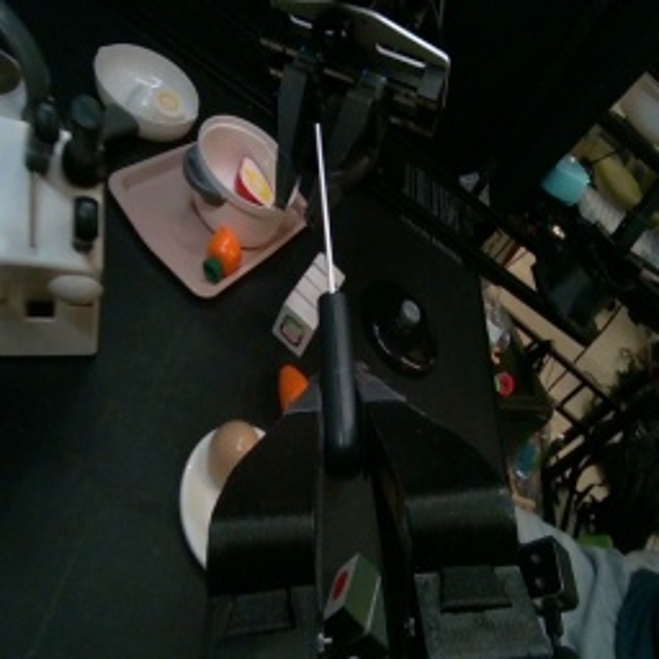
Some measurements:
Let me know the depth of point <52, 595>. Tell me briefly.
Depth: 0.246 m.

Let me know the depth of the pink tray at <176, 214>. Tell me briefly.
Depth: 0.429 m.

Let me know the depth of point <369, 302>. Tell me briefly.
Depth: 0.492 m.

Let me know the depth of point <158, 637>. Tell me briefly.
Depth: 0.259 m.

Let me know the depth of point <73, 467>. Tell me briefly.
Depth: 0.282 m.

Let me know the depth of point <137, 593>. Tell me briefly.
Depth: 0.265 m.

